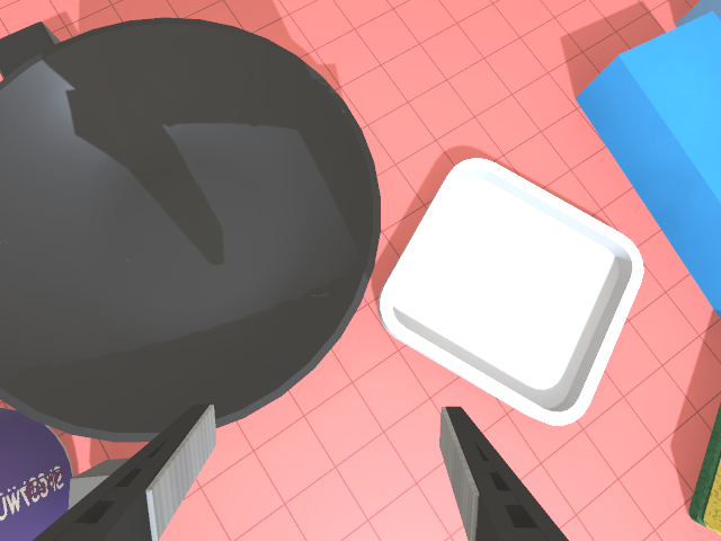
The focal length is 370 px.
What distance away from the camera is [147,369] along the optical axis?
15.1 centimetres

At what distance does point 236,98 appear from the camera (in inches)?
6.80

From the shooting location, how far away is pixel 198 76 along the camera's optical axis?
169 mm

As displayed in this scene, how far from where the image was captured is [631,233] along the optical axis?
19.0 cm

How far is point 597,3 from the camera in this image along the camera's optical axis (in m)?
0.21

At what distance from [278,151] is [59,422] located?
5.38 inches

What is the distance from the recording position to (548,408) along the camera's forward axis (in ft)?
0.55

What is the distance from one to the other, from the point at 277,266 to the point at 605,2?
0.799ft

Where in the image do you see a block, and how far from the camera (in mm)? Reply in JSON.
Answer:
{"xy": [670, 138], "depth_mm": 167}

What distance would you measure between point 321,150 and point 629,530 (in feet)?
0.72

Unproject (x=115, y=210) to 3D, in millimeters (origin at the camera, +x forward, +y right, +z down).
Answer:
(172, -115, -28)

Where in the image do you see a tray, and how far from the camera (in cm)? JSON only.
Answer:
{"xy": [513, 291], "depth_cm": 17.8}

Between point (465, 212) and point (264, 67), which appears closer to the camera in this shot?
point (264, 67)

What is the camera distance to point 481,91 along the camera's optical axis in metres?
0.20

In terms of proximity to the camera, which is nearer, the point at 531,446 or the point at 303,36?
the point at 531,446

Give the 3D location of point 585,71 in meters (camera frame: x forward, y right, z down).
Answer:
(0.206, 0.126, -0.112)

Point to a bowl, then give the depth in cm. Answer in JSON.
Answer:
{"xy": [175, 227], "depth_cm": 17.2}

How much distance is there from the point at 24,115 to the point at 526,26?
0.829ft

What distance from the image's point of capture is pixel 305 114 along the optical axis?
0.542ft

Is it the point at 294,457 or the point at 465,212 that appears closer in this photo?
the point at 294,457
